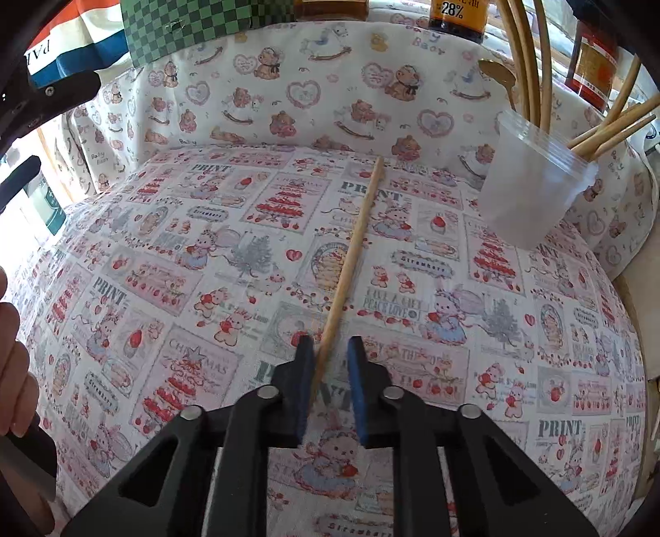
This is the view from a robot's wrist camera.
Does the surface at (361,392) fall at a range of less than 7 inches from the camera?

yes

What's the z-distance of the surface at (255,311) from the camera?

6 inches

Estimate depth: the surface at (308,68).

7 inches

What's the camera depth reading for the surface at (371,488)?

3 inches

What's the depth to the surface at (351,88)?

7 inches

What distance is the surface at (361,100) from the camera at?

8 inches

